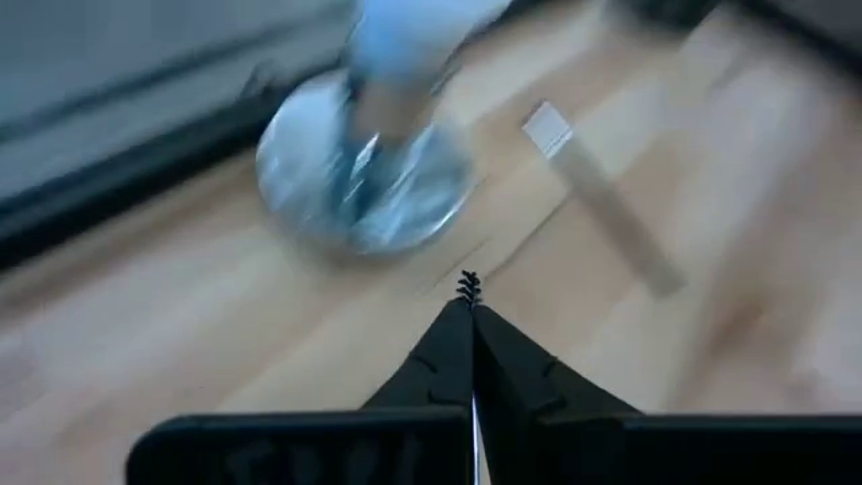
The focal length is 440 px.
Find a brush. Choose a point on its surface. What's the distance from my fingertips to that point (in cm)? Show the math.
Where the fingertips would meet: pixel (475, 322), depth ≈ 11.0 cm
Brush: pixel (606, 202), depth ≈ 27.0 cm
Forward = object depth − fingertip depth = 27.0 − 11.0 = 16.0 cm
Right of the fingertips ≈ 9.7 cm
Down from the fingertips ≈ -4.6 cm
Total distance = √(forward² + right² + down²) = √(16.0² + 9.7² + (-4.6)²) = 19.3 cm
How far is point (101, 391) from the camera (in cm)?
16.6
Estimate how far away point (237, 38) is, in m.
0.294
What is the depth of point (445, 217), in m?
0.220
